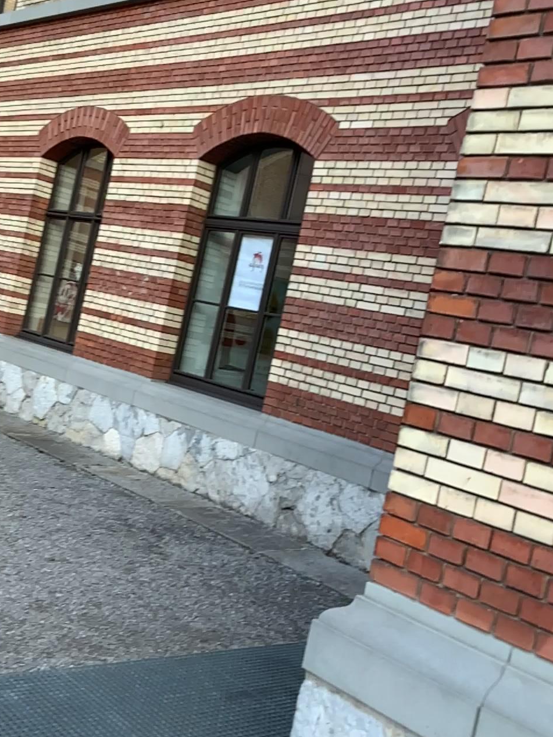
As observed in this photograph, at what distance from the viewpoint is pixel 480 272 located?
2.74 m

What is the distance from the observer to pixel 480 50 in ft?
9.33

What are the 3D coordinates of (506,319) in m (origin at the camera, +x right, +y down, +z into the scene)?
(0.66, -0.14, 2.65)

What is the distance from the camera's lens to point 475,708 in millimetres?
2462

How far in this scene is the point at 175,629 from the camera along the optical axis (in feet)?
16.2

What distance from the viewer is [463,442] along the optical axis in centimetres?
270

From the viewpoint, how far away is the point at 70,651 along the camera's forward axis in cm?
442

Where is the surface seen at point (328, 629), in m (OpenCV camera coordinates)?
(0.16, 0.80, 2.86)

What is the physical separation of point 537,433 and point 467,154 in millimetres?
904

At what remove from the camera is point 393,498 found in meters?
2.88

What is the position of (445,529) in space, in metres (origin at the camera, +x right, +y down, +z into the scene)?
(0.49, 0.47, 2.71)

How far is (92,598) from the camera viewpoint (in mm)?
4893

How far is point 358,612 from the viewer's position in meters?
2.84
